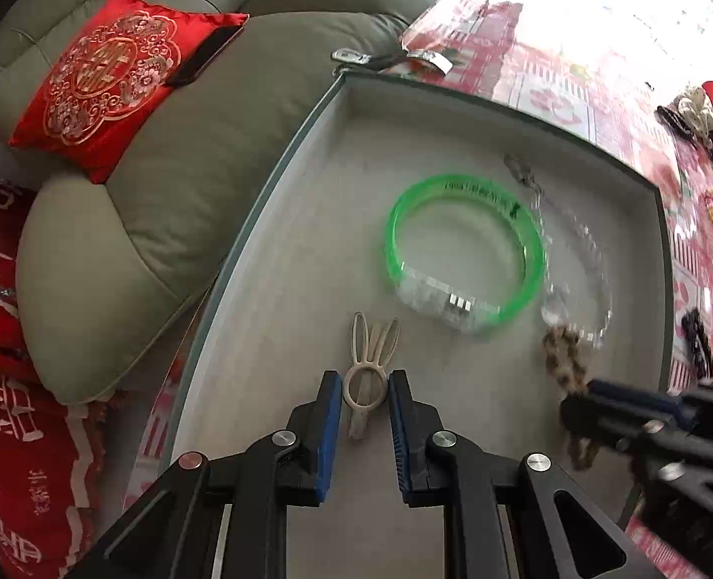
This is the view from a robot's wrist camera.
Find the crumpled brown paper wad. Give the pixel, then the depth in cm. I don't see the crumpled brown paper wad anywhere in the frame.
